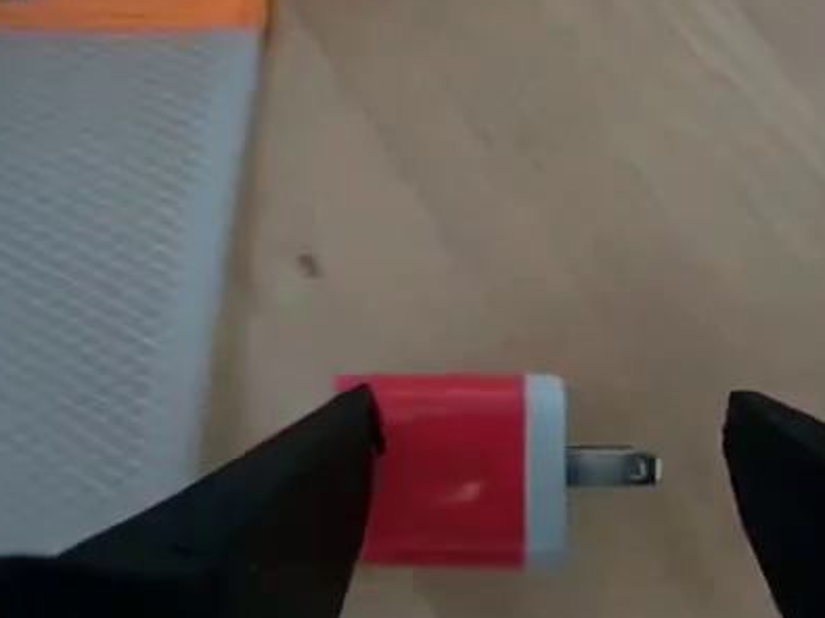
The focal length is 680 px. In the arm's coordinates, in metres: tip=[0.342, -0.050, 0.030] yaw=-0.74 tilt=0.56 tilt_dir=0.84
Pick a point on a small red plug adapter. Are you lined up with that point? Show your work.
Small red plug adapter: pixel (447, 470)
Spot straight below the gripper: (546, 419)
Offset right in the image ≈ -0.017 m
Offset up in the image ≈ -0.008 m
Image right, in the arm's axes = (cos(yaw), sin(yaw)) = (cos(-0.74), sin(-0.74)) = (0.738, -0.674)
Image up, in the arm's axes = (-sin(yaw), cos(yaw)) = (0.674, 0.738)
Move = offset right × image right + offset up × image up = -0.017 × (0.738, -0.674) + (-0.008) × (0.674, 0.738) = (-0.018, 0.006) m
Target = tip + move = (0.342, -0.050) + (-0.018, 0.006) = (0.324, -0.044) m
Distance to move = √((-0.018)² + 0.006²) = 0.019 m
Lined up (within 0.02 m)? 0.019 < 0.02, so yes
